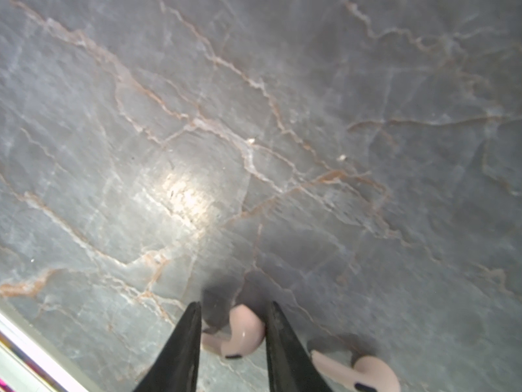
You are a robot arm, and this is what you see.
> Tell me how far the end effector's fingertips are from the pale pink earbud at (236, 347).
11 mm
